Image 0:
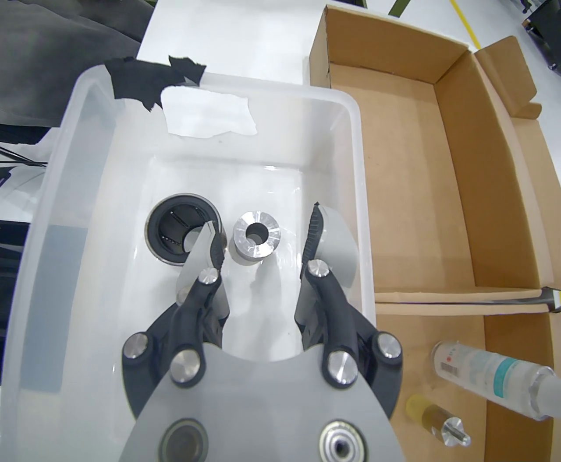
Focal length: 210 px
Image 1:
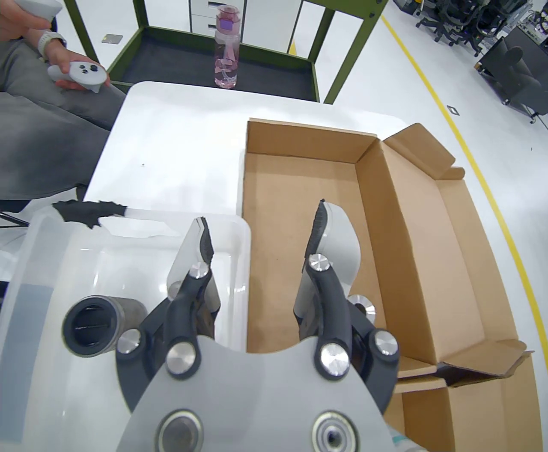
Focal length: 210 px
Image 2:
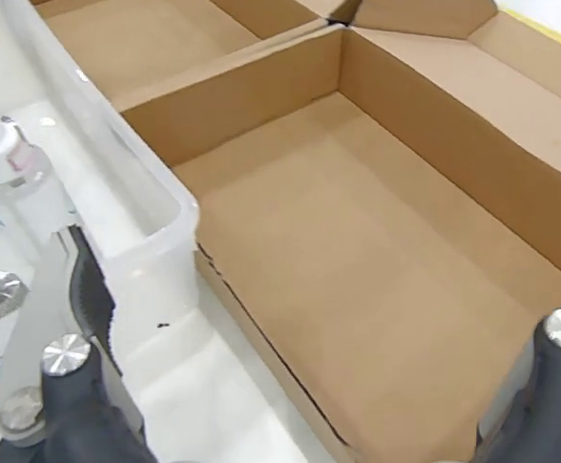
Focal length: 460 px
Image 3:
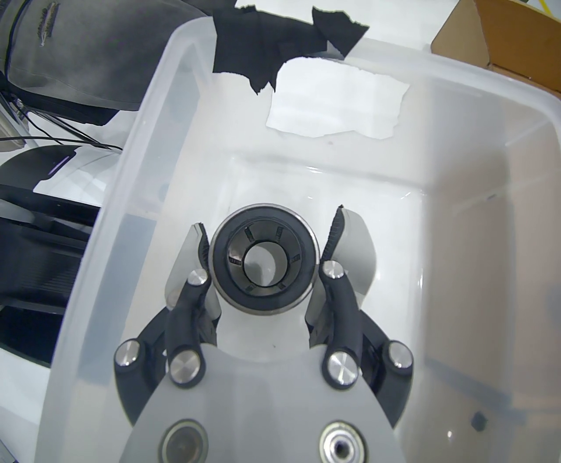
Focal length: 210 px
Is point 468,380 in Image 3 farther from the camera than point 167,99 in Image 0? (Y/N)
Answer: N
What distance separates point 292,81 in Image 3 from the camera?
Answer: about 109 mm
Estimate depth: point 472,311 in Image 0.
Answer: about 158 mm
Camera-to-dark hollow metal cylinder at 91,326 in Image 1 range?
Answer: about 176 mm
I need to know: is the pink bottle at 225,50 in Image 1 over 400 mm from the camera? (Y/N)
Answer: Y
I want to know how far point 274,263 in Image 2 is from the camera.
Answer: about 328 mm
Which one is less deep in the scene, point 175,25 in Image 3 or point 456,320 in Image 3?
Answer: point 456,320 in Image 3
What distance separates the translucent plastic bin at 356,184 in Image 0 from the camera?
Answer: about 141 mm
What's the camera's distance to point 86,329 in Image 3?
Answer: about 63 mm
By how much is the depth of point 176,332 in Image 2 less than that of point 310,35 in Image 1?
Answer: 1515 mm
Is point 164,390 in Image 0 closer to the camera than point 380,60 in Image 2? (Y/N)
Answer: Y
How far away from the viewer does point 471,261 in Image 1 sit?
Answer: about 346 mm
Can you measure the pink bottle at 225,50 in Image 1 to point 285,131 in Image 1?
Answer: about 493 mm
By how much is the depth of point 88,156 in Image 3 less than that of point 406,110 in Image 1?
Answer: 1126 mm
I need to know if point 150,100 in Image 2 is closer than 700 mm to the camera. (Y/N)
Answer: Y
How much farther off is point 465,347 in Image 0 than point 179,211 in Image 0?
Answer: about 31 mm
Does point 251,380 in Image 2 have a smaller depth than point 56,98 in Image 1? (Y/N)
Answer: Y
